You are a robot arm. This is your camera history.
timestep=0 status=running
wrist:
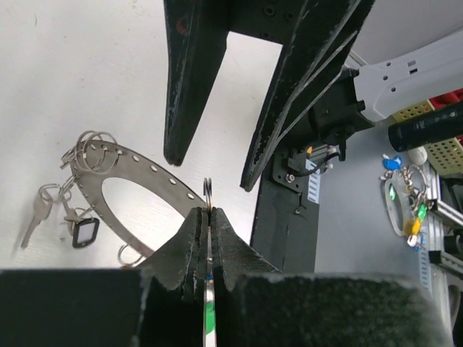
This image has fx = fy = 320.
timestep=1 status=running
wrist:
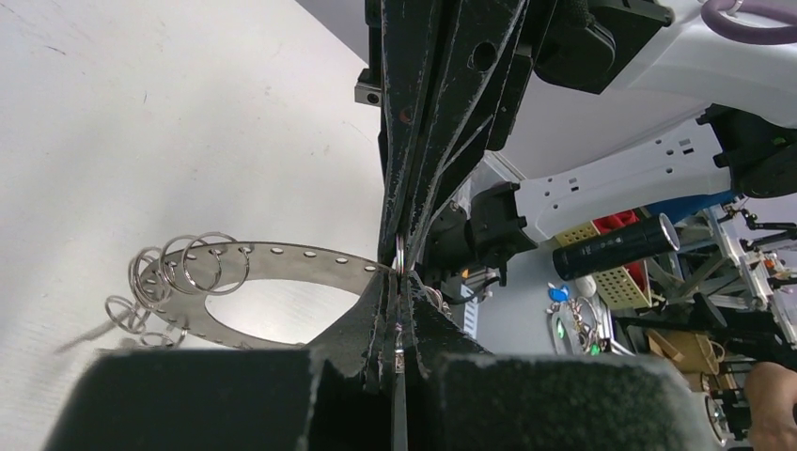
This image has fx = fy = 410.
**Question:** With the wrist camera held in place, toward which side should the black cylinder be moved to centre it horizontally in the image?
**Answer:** left

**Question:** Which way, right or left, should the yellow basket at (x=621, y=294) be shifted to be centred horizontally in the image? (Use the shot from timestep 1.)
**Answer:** left

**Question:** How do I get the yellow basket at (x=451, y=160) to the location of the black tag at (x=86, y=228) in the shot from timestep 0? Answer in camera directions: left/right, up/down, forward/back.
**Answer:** left: 28.7 inches / down: 3.7 inches / back: 17.7 inches

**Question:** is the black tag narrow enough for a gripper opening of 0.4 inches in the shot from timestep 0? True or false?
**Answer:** false

